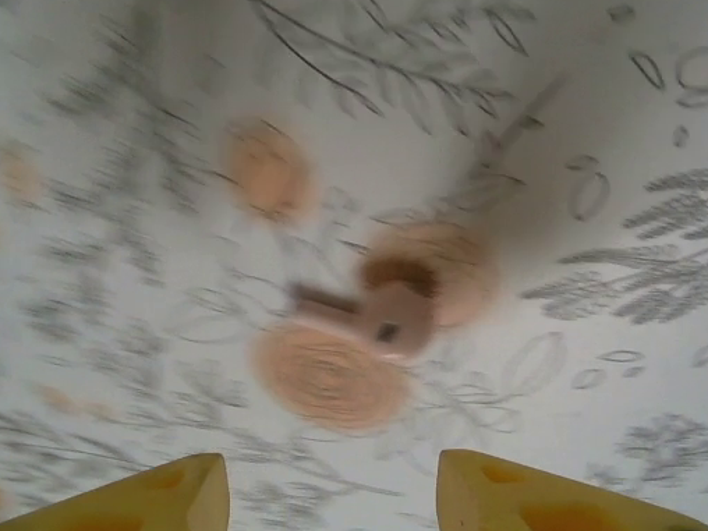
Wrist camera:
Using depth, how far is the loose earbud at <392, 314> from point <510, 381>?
The loose earbud at <392, 314> and point <510, 381> sit about 34 mm from each other.

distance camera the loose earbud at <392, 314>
The distance from the camera to the loose earbud at <392, 314> is 107 mm.

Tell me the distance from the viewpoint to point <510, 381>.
Relative to the camera, point <510, 381> sits at a depth of 121 mm.

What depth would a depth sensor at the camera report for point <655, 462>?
Point <655, 462> sits 123 mm from the camera.

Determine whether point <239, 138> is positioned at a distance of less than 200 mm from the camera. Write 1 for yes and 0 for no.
1

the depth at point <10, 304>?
Along the camera's viewing axis, point <10, 304> is 158 mm out.

